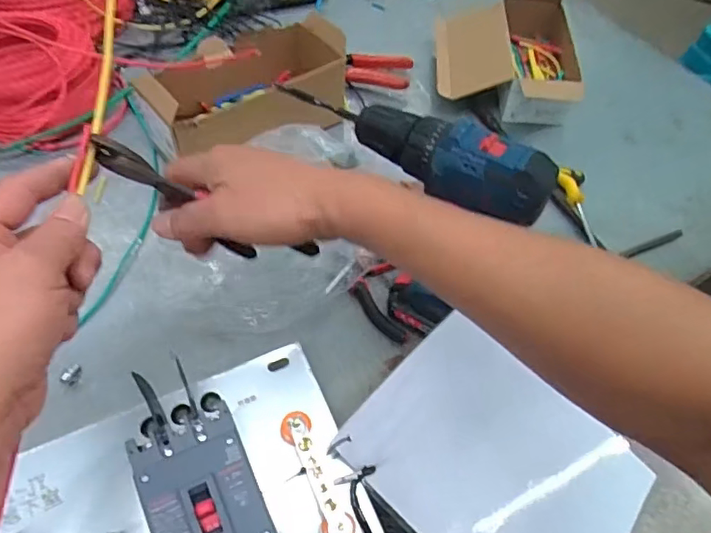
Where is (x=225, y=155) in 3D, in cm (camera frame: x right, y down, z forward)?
(-8.5, -7.2, 36.1)

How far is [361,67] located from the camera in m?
0.78

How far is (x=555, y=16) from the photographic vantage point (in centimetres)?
78.2

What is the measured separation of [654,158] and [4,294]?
0.71 m

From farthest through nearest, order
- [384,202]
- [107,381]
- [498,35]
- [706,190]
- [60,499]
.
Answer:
1. [498,35]
2. [706,190]
3. [107,381]
4. [60,499]
5. [384,202]

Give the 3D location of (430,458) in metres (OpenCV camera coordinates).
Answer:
(0.076, 0.194, 0.542)

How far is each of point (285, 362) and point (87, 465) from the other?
0.577 ft

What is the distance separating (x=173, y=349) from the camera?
52.1cm

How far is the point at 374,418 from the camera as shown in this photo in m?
0.45

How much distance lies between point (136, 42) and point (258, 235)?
59.0 centimetres

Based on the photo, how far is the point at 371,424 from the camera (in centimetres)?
44.9

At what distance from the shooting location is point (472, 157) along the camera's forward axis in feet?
1.26

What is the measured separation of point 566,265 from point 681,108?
25.08 inches

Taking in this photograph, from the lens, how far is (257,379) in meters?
0.47

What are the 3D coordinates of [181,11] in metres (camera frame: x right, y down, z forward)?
(-0.249, -0.363, 0.802)

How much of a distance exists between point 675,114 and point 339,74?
1.531 feet

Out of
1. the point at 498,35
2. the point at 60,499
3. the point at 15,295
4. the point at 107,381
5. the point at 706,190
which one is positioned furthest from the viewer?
the point at 498,35

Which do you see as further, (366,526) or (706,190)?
(706,190)

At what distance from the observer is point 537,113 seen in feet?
2.36

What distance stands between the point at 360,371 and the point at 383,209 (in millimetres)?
236

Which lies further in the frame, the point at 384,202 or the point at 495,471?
the point at 495,471

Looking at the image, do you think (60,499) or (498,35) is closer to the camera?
(60,499)

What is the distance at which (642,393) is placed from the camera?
27.1 cm
